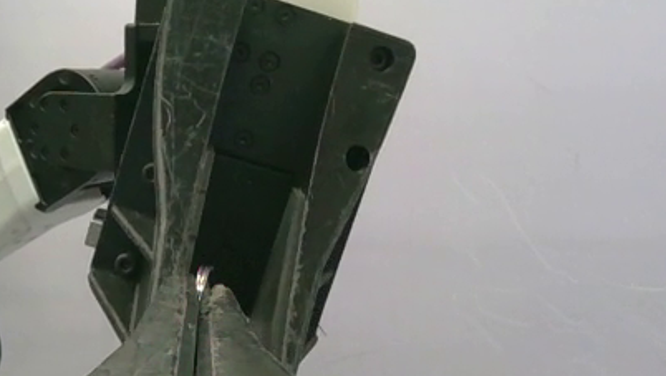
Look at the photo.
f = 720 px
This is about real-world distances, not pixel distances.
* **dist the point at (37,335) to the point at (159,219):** 58.0 cm
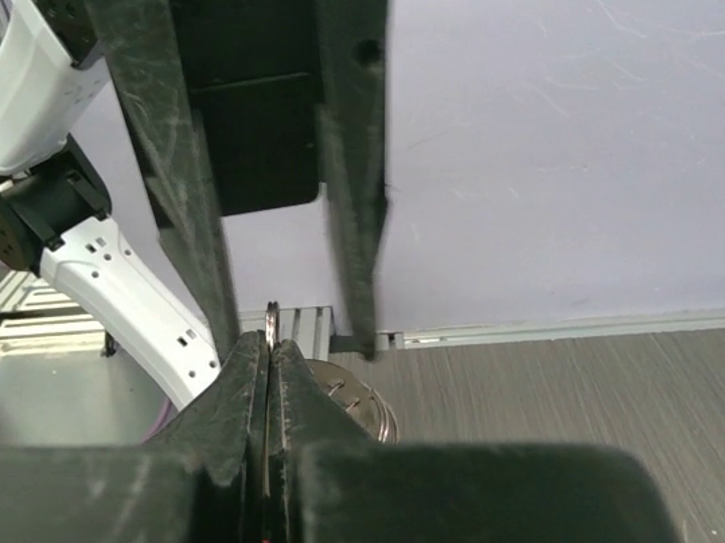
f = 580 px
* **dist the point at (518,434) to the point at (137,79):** 53.1 cm
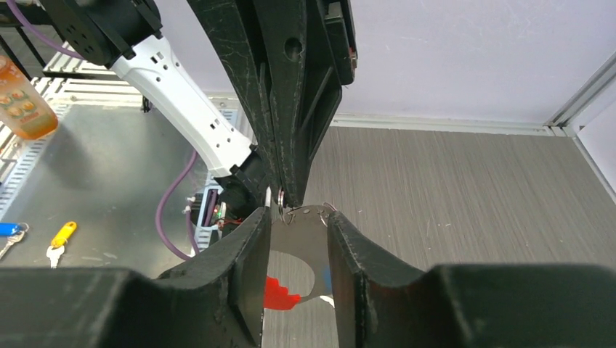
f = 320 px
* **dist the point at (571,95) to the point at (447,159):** 37.4 cm
